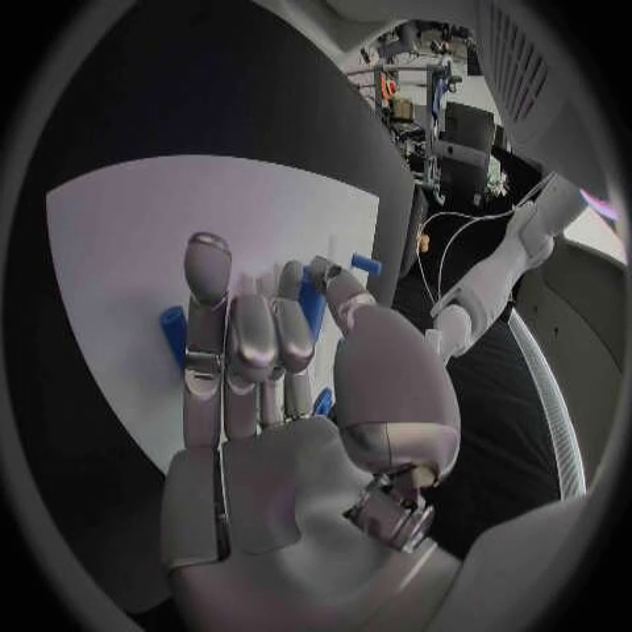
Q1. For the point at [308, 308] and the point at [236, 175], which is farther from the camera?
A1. The point at [308, 308]

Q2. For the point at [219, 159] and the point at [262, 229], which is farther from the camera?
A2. The point at [262, 229]

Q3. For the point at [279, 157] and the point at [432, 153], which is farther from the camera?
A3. The point at [432, 153]

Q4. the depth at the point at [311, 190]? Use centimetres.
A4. 15.5 cm

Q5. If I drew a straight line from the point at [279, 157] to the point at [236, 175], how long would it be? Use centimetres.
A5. 4.2 cm

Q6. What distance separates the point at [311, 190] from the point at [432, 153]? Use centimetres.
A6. 127.4 cm

